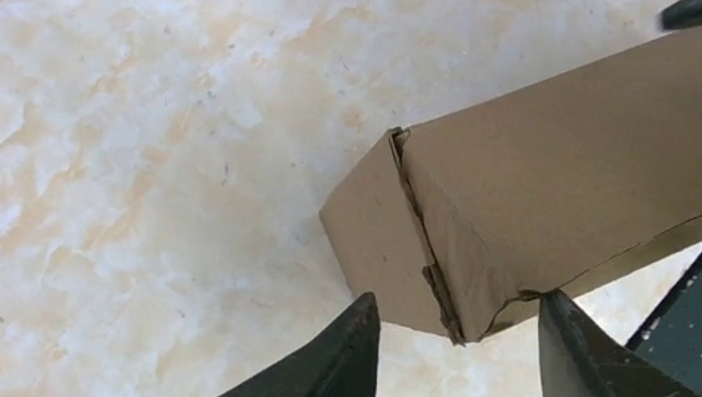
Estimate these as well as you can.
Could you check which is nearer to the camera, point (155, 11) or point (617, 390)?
point (617, 390)

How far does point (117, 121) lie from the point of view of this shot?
13.4 inches

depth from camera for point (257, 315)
13.3 inches

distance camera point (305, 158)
13.8 inches

